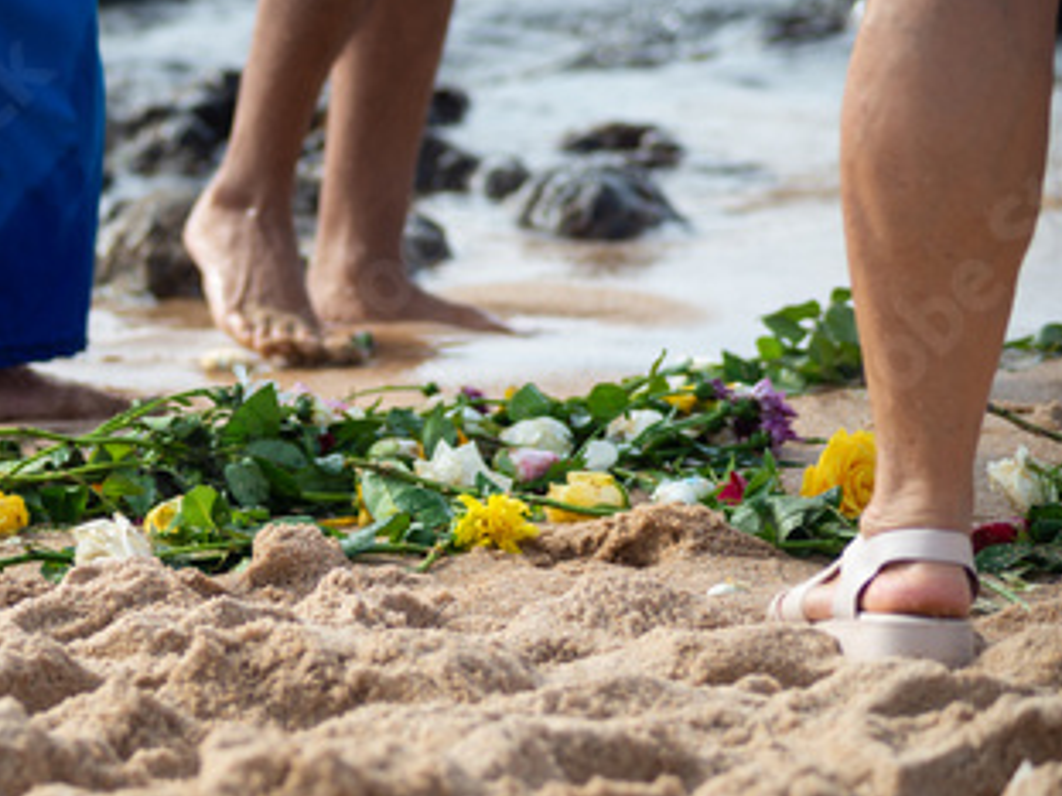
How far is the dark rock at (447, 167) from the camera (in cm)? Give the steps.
Edges: (417, 163), (480, 163)
Real size ≈ 21.9 cm
Size in the image = 480 − 417 = 63 px
Focal length ≈ 1770 px
Depth = focal length × real size ÷ size in the image = 1770 × 21.9 ÷ 63 = 615.3 cm
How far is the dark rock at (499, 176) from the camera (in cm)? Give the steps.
Edges: (474, 177), (531, 177)
Real size ≈ 19.2 cm
Size in the image = 531 − 474 = 57 px
Depth = focal length × real size ÷ size in the image = 1770 × 19.2 ÷ 57 = 596.2 cm
